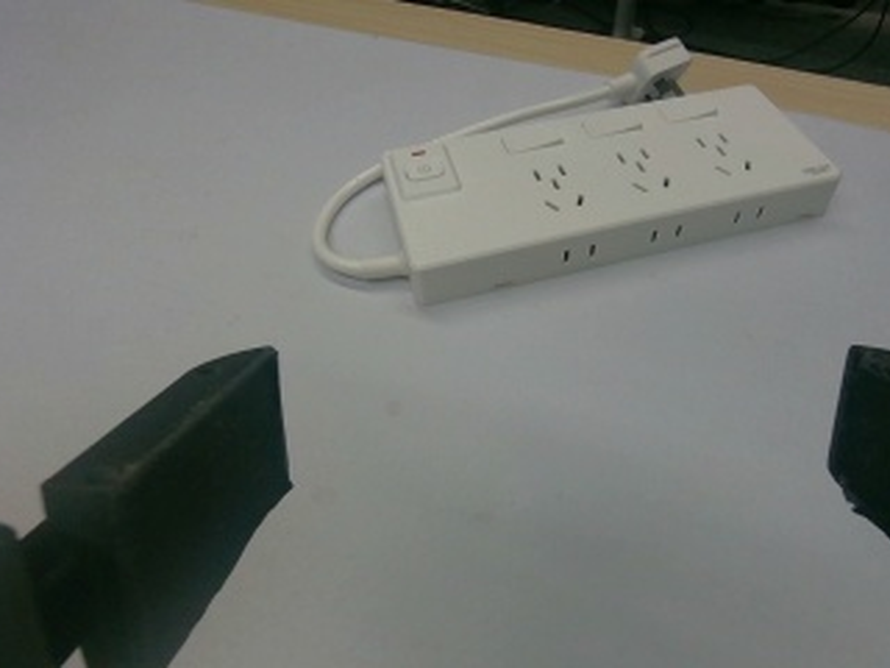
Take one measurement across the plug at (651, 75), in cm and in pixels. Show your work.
Real size ≈ 4.7 cm
Endpoints: (617, 89), (691, 59)
Apparent size = √((691 - 617)² + (89 - 59)²) = 80 px
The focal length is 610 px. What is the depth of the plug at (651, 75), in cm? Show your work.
Distance = focal length × real size / apparent size = 610 × 4.7 / 80 = 35.8 cm
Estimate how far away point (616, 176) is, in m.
0.29
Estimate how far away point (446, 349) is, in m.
0.26
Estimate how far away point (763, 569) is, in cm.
20.2
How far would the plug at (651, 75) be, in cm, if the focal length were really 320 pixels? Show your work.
Distance = focal length × real size / apparent size = 320 × 4.7 / 80 = 18.8 cm
